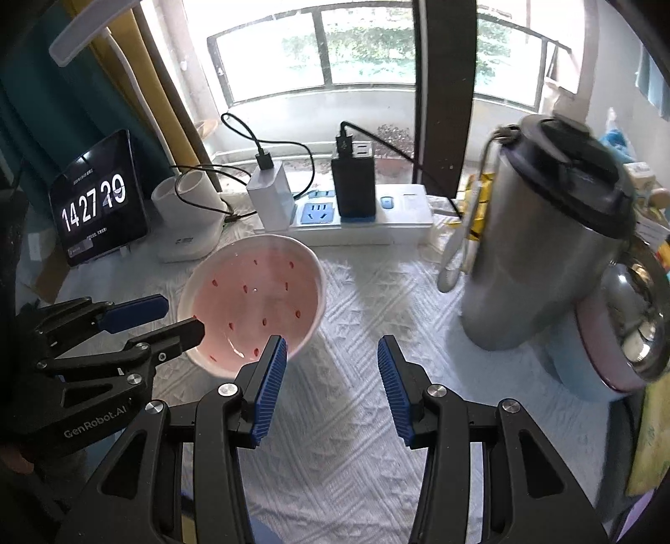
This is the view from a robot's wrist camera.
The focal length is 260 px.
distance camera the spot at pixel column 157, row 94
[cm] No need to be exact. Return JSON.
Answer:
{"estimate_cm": 21}
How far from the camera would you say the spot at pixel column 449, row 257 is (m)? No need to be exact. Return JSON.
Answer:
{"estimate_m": 0.17}
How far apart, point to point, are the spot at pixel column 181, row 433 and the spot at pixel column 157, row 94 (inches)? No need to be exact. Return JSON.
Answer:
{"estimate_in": 14}
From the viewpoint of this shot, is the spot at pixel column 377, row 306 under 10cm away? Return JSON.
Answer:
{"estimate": false}
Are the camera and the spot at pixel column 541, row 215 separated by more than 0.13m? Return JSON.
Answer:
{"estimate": false}
